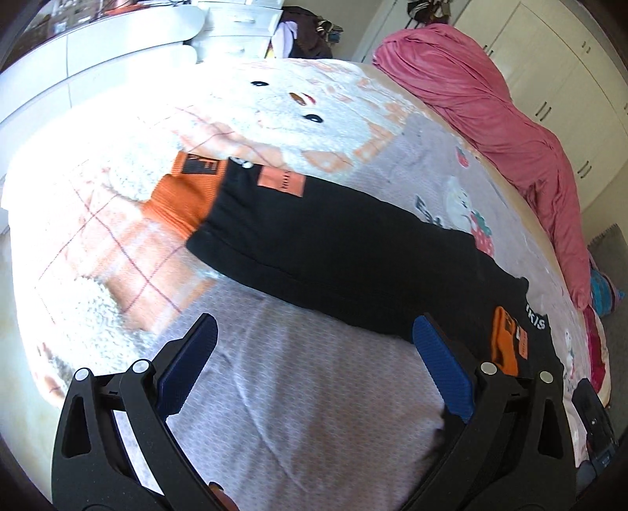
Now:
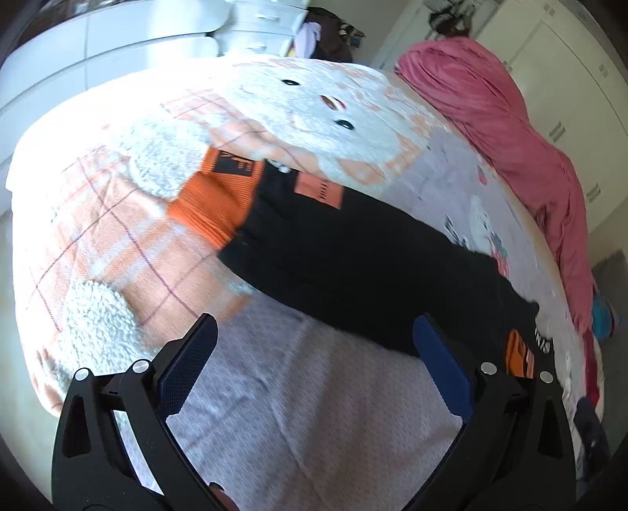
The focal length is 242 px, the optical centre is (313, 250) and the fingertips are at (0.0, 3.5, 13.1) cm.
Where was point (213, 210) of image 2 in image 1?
[180, 206]
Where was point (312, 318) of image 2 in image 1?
[273, 297]
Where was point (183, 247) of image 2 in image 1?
[158, 242]
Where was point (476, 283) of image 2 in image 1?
[451, 260]
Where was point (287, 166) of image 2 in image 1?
[251, 161]
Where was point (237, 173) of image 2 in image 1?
[203, 173]
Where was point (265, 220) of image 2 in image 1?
[227, 211]
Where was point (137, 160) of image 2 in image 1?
[117, 170]
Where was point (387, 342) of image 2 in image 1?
[352, 319]
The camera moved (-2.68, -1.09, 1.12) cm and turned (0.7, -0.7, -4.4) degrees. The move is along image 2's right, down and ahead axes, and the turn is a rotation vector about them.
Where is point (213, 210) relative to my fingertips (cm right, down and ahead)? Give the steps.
In image 1: (180, 206)
Lens distortion: too large to triangulate
Depth by eye ≈ 14.1 cm
Right of the camera ≈ -6.3 cm
Down from the camera ≈ -2.5 cm
From the fingertips = (right, down, depth) - fingertips = (-6.3, -2.5, 14.1) - (0.0, 3.5, 13.1) = (-6.3, -6.0, 1.0) cm
Between the fingers? no
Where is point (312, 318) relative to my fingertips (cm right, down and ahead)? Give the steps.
In image 1: (273, 297)
Lens distortion: small
Without the rotation = (273, 297) rotated by (-0.7, 0.7, 4.4) degrees = (272, 297)
Disparity in x = 272 - 312 = -40 px
Pixels from centre = 272 - 313 = -41 px
Depth = (focal length * move right - pixels from centre * move ahead) / disparity = (242 * (-2.68) - (-41) * 1.12) / (-40) = (-648.56 - (-45.92)) / (-40) = -602.64 / (-40) = 15.1 cm
Right of the camera ≈ -0.1 cm
Down from the camera ≈ 4.4 cm
From the fingertips = (right, down, depth) - fingertips = (-0.1, 4.4, 15.1) - (0.0, 3.5, 13.1) = (-0.1, 0.9, 2.0) cm
Between the fingers? no
